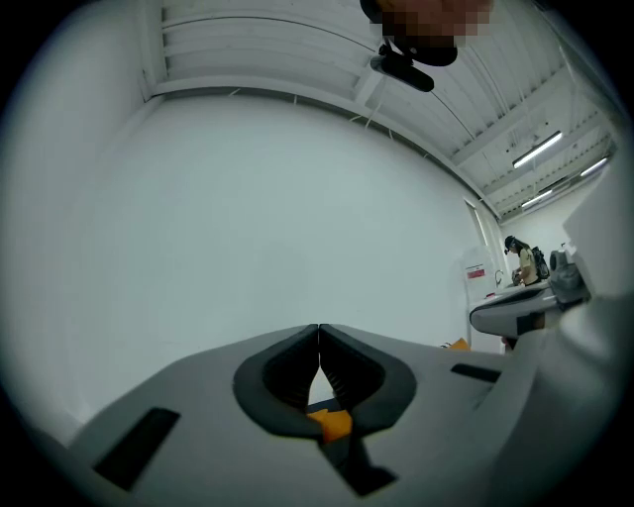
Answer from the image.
Need depth of the surface at (433, 287) from the camera. Report lengths in centimeters. Leave out the unit.
Answer:
82.3
Estimate the true distance between the surface at (282, 230) and the surface at (380, 168). Report lengths in centimeters. Leave out the unit.
Answer:
93.9
Between the surface at (432, 268) and the surface at (380, 168), which is nearer the lens?
Answer:
surface at (432, 268)
Distance of the surface at (204, 250) from the lens, in centimeters? Leave out the unit.
Answer:
49.8
What depth would a depth sensor at the camera report for the surface at (430, 222), in centimeters? Leave out the unit.
Answer:
102.8
The surface at (430, 222) and the surface at (204, 250): distance, in centimeters? Leave out the unit.
Answer:
147.2
